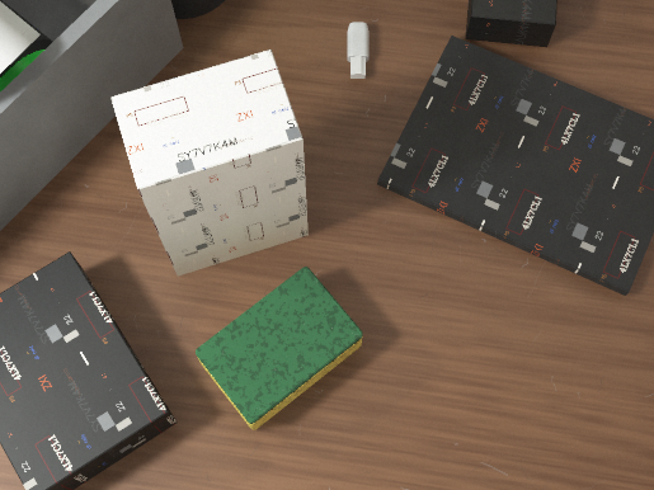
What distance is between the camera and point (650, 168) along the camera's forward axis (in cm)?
77.8

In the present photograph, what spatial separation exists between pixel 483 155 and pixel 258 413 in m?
0.251

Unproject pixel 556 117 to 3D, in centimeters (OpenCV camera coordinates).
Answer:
(17.0, -9.4, 79.1)

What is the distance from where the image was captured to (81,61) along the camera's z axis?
0.711 meters

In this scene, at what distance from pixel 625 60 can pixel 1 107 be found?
18.13 inches

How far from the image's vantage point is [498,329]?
2.460 ft

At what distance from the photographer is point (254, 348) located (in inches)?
28.04

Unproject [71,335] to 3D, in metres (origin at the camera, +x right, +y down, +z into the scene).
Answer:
(-0.169, 0.060, 0.702)

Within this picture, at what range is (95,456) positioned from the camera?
26.66 inches

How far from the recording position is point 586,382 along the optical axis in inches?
29.05

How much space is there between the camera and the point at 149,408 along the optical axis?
68.7 centimetres

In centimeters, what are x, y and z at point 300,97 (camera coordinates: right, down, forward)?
(-2.0, -11.2, 80.7)

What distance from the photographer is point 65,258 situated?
2.360 ft

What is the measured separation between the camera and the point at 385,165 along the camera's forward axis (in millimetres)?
779
